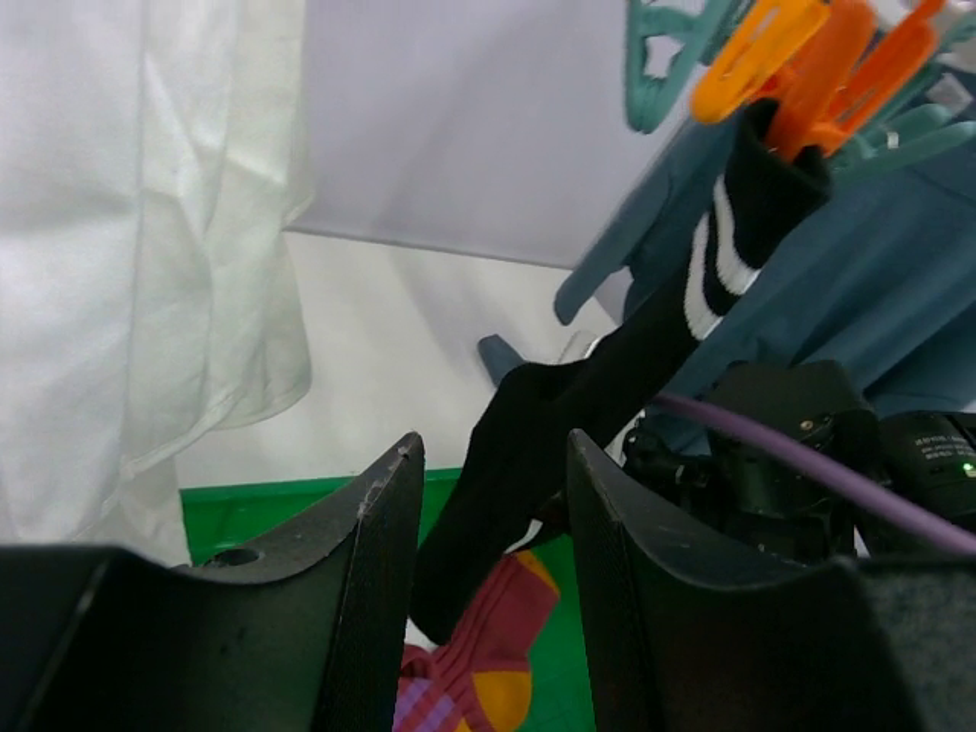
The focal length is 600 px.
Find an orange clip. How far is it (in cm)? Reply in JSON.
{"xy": [818, 72], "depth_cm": 17.6}
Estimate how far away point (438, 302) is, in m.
0.794
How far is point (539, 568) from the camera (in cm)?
53.2
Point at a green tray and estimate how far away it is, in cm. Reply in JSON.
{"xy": [224, 517], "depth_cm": 40.8}
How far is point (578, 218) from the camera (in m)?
1.018
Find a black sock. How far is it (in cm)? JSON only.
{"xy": [513, 471], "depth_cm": 26.0}
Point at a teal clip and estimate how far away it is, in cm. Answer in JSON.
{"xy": [926, 136], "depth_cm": 20.0}
